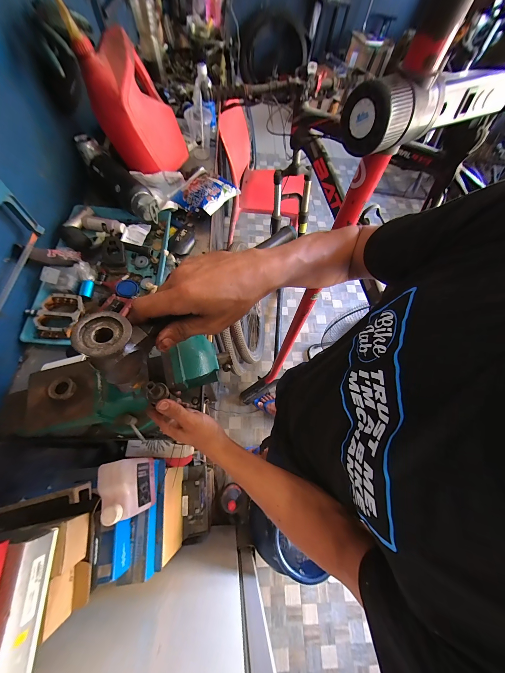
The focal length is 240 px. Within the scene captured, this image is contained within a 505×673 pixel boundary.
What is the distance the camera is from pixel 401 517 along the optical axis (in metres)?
0.184

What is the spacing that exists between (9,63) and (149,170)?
32.9 cm

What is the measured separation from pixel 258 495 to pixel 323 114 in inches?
39.03

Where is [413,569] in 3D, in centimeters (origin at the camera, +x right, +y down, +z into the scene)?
(12.0, 17.3, 17.8)

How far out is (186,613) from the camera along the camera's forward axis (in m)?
0.549

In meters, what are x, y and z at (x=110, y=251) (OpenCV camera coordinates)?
(-0.393, -0.236, 0.660)

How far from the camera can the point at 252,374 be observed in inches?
59.24

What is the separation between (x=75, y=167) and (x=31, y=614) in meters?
1.045

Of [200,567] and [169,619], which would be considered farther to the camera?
[200,567]

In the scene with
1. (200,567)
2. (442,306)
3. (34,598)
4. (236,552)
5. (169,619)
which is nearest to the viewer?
(442,306)

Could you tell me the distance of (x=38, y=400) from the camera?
41.0 cm

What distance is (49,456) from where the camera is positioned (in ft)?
2.270

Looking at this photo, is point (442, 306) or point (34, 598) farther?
point (34, 598)

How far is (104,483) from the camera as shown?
0.545 metres

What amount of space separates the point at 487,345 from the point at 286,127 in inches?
40.36

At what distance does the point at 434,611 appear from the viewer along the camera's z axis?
0.162 meters

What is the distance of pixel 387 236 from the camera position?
0.298 metres

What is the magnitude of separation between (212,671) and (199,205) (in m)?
1.055

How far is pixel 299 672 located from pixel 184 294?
5.358 feet

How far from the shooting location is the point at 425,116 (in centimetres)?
30.7

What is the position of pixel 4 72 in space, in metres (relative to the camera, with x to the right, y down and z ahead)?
(-0.556, -0.591, 0.535)

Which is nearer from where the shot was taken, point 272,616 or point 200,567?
point 200,567

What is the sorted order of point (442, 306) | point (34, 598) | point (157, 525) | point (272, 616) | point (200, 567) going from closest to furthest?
point (442, 306), point (34, 598), point (157, 525), point (200, 567), point (272, 616)
